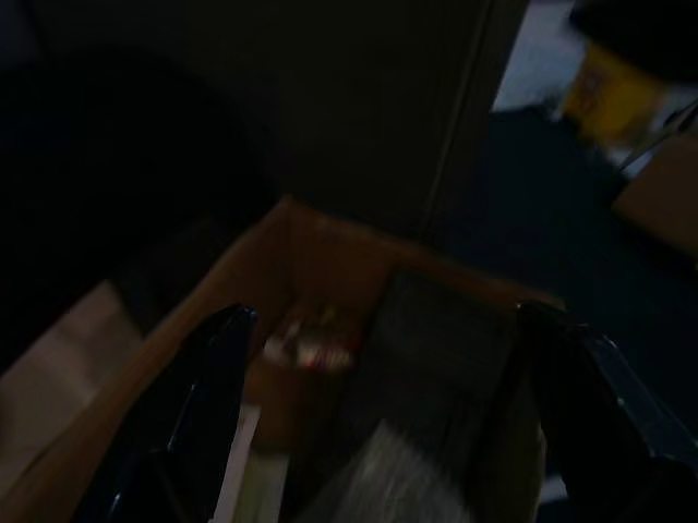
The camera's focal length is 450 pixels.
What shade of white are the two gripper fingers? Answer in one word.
Black
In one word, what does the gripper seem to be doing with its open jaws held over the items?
Reaching
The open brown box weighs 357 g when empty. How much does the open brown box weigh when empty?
The open brown box weighs 357 g when empty.
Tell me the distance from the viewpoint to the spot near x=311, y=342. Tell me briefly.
I'd estimate 54.3 centimeters.
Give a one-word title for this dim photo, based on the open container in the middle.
Box
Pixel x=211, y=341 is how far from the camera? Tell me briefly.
8.7 centimeters.
